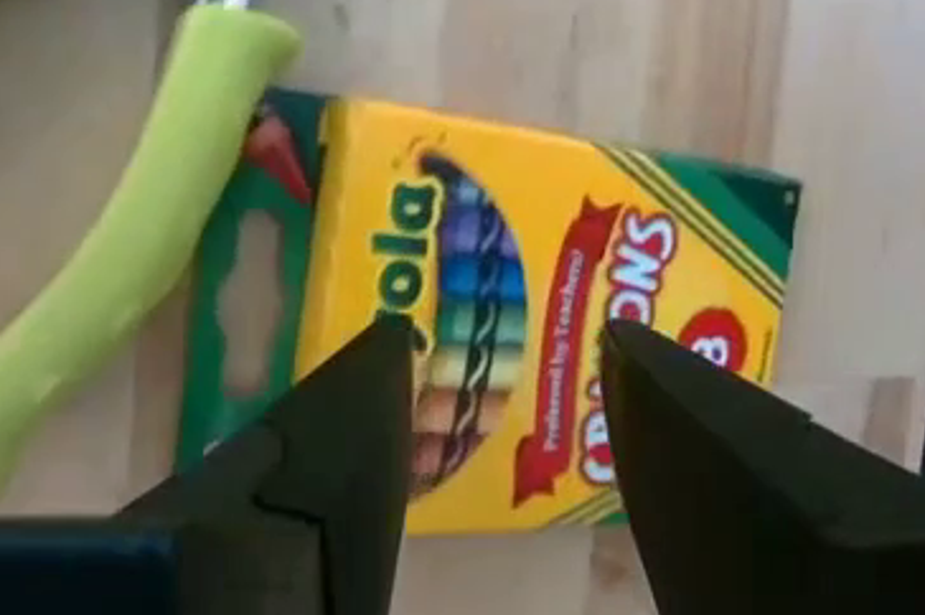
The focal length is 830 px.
Need to align with the yellow-green crayon box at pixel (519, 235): what's my horizontal and vertical correction, in inches?
=> right 0.1 inches / up 0.3 inches
Would the gripper still be short of the yellow-green crayon box after advancing 0.4 inches in the direction it points?
=> yes
